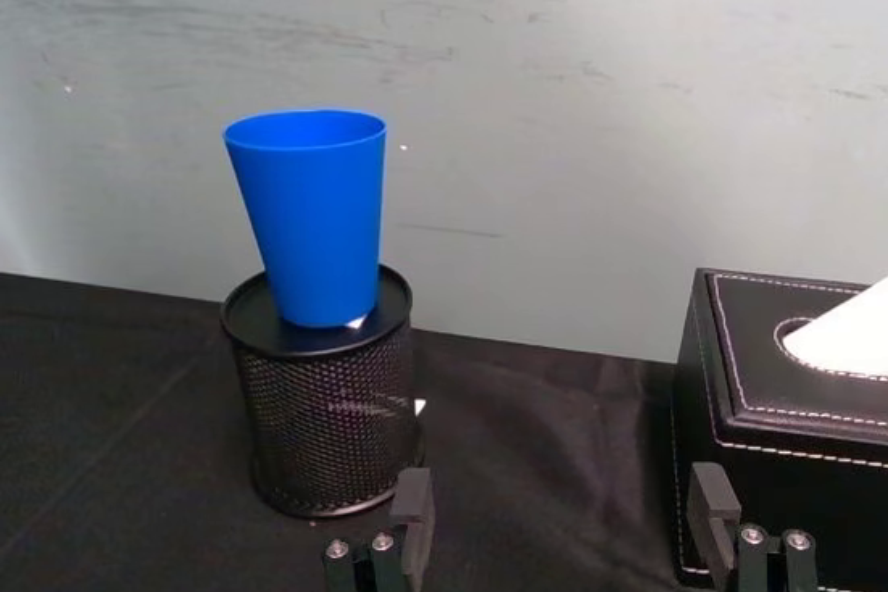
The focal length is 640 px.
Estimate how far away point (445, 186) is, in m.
0.683
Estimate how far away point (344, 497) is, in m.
0.298
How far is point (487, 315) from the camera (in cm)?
75.5
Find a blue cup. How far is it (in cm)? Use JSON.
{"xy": [307, 163], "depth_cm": 22.9}
